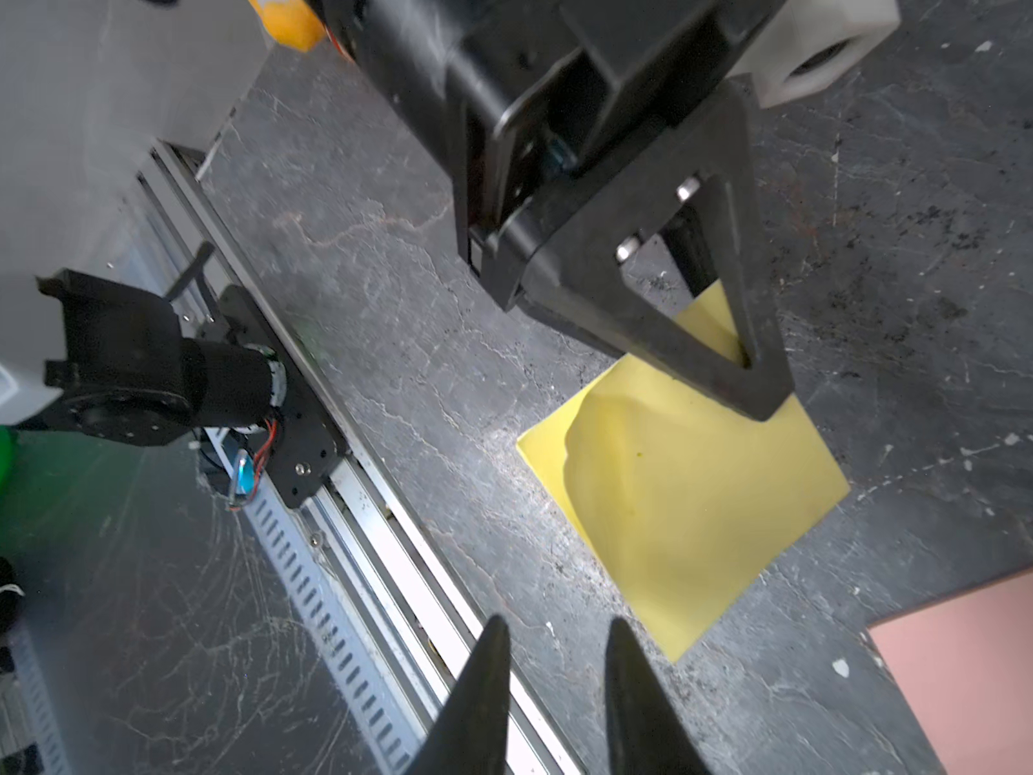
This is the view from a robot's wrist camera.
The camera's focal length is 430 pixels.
Would the curled yellow page near (x=685, y=488) go between two walls 200 millimetres apart? Answer in JSON.
=> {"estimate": true}
How far apart, point to point, are the curled yellow page near (x=685, y=488) and the thin pink page near (x=1004, y=676)? (in millimetres) Roughly is fine. Answer in JSON.
=> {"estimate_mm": 204}
The thin pink page near (x=1004, y=676) or the curled yellow page near (x=685, y=488): which one is nearer the camera? Answer in JSON.
=> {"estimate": "curled yellow page"}
